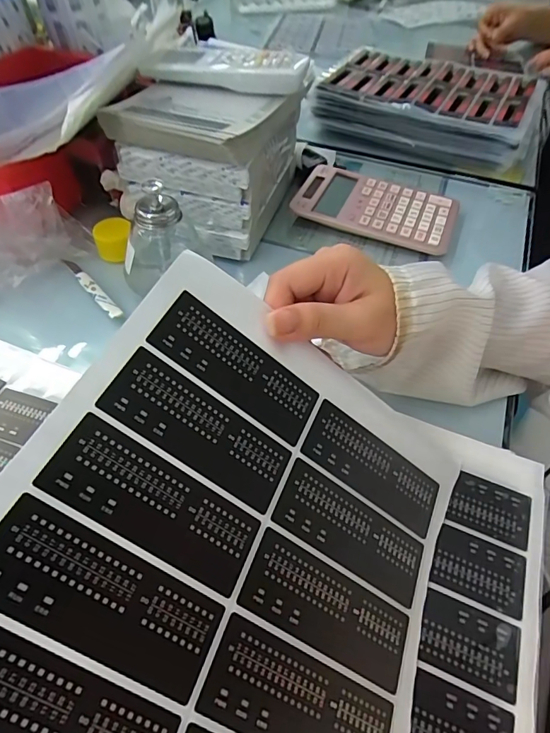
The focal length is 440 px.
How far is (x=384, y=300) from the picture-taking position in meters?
0.258

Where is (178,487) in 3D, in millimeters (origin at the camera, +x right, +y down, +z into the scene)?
(-43, 54, 197)

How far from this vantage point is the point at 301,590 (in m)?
0.208

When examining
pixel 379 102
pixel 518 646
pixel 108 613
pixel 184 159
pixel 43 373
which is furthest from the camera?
pixel 379 102

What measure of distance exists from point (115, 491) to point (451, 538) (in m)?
0.194

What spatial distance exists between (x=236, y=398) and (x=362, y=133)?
1.739 feet

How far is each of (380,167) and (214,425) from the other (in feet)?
1.659

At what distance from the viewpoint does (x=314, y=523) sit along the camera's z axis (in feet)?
0.735

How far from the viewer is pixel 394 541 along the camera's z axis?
245 millimetres

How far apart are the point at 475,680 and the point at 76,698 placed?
18.6 cm

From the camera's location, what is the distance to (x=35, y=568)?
0.523 ft

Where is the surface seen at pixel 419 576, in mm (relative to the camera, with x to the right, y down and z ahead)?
(79, 116, 244)

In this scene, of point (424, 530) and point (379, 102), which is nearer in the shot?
point (424, 530)

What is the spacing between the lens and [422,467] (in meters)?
0.272

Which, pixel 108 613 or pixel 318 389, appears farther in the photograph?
pixel 318 389

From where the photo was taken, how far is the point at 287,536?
0.706ft

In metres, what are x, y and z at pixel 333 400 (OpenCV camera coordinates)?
(0.034, 0.020, 0.255)

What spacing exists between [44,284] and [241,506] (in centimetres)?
36.1

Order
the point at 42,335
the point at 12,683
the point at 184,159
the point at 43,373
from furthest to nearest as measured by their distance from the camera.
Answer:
the point at 42,335 > the point at 184,159 > the point at 43,373 > the point at 12,683

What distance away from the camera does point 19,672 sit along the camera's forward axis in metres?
0.145

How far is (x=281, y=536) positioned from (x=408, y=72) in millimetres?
706

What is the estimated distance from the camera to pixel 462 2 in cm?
121.3

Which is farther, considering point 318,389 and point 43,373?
point 43,373
